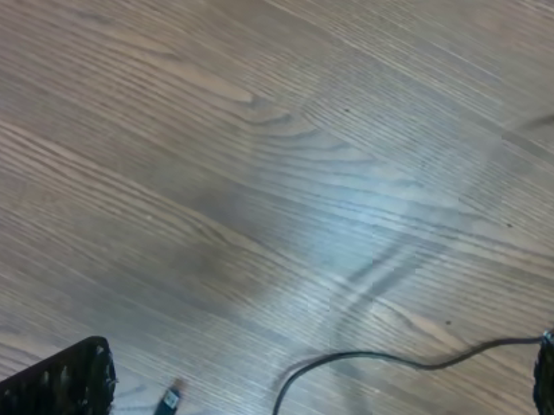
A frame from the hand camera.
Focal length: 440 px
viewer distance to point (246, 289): 41.7 cm.
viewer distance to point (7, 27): 42.1 cm.
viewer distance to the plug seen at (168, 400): 41.4 cm.
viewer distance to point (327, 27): 42.6 cm.
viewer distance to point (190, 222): 41.8 cm.
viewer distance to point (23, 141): 41.8 cm.
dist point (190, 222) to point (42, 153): 14.3 cm.
